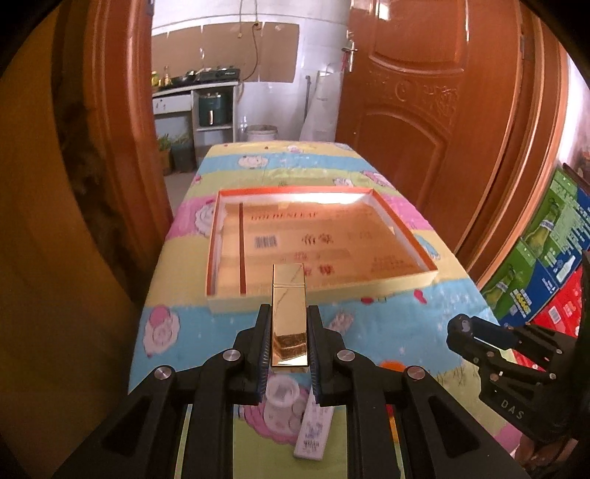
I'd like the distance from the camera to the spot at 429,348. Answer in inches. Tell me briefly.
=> The depth of the spot at 429,348 is 8.5 inches.
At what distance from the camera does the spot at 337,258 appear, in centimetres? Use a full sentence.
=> The distance between the lens and the spot at 337,258 is 30.9 centimetres.
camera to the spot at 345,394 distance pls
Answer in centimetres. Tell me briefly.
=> The spot at 345,394 is at a depth of 6.6 centimetres.
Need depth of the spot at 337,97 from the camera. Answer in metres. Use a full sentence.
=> Seen from the camera, the spot at 337,97 lies at a depth of 1.304 metres.
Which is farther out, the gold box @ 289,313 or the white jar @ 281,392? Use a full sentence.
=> Of the gold box @ 289,313 and the white jar @ 281,392, the one sitting further away is the white jar.
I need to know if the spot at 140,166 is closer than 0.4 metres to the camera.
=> Yes.
